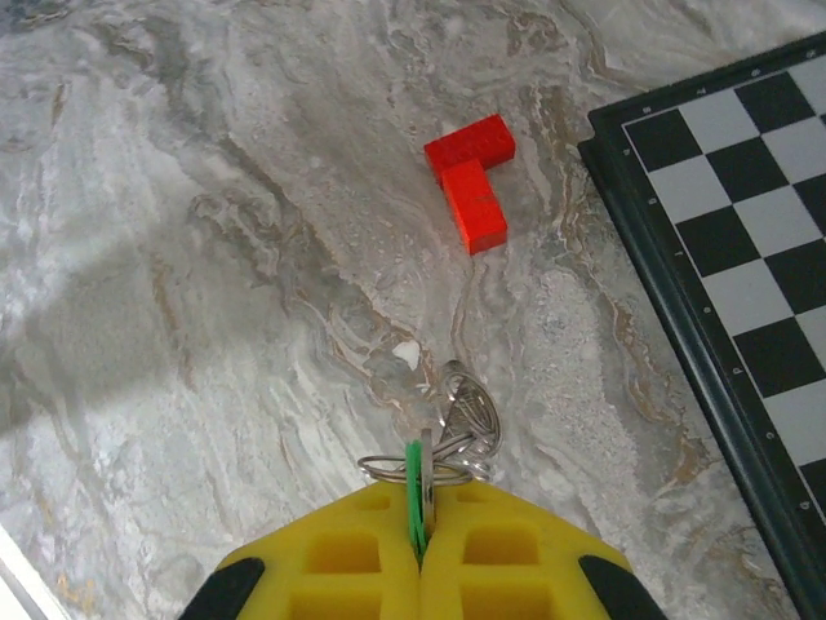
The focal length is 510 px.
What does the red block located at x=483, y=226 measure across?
around 3.2 cm

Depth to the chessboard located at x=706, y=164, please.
around 33.5 cm

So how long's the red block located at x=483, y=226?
around 6.5 cm

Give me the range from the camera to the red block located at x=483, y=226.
around 35.4 cm

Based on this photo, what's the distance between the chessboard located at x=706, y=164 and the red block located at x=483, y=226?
around 15.4 cm

